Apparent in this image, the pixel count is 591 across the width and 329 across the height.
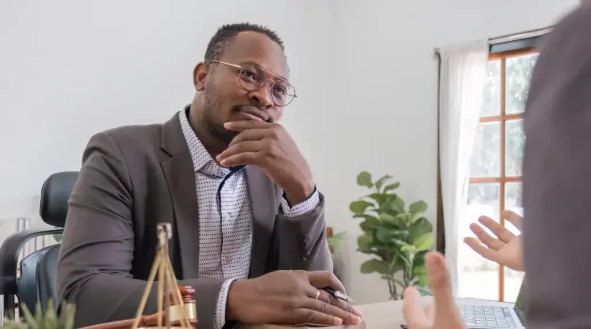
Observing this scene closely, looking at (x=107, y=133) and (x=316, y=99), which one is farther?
(x=316, y=99)

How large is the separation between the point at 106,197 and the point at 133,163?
0.37ft

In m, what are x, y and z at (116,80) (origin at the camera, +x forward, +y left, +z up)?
(3.06, 1.06, 0.50)

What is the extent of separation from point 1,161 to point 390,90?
2.72 metres

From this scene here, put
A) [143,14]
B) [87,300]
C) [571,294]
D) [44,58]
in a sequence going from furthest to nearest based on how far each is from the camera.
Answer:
[143,14] > [44,58] > [87,300] > [571,294]

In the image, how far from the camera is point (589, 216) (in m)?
0.23

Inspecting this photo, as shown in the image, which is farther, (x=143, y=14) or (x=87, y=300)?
(x=143, y=14)

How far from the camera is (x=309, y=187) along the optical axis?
1198 mm

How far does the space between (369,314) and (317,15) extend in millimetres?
3798

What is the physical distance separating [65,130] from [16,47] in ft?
1.59

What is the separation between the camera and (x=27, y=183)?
268cm

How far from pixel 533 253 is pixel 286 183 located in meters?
0.94

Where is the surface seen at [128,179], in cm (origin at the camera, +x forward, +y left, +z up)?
(114, 37, -3)

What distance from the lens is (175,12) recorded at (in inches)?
135

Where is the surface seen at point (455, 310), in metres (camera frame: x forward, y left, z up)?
(0.46, -0.14, -0.13)

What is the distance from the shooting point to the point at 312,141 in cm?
439

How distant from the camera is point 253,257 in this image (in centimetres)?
126

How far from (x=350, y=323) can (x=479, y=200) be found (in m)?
3.06

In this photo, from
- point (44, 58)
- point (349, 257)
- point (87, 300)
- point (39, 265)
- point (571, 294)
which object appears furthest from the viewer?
point (349, 257)

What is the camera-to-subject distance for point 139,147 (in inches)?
47.3

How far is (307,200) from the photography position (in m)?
1.20

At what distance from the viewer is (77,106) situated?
2875 millimetres

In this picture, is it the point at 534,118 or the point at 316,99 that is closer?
the point at 534,118
